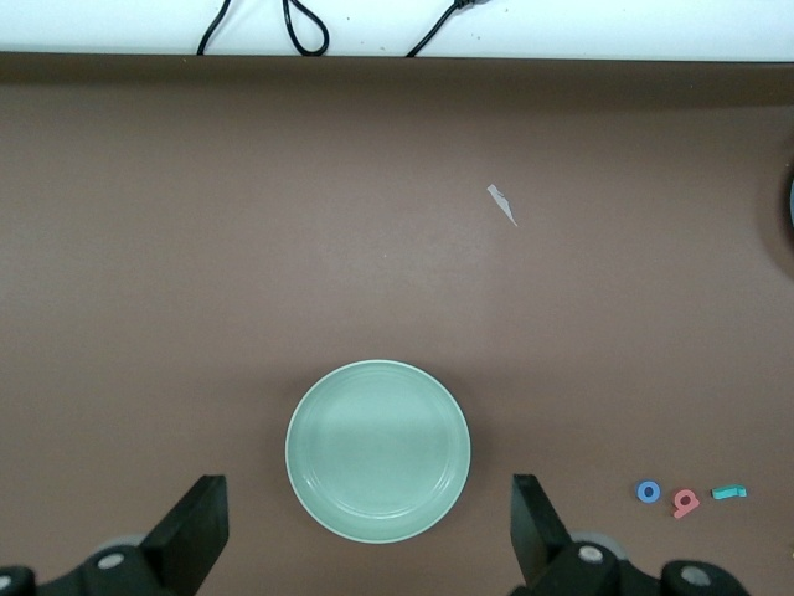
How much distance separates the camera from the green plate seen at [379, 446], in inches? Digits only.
21
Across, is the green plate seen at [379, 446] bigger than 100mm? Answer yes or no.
yes
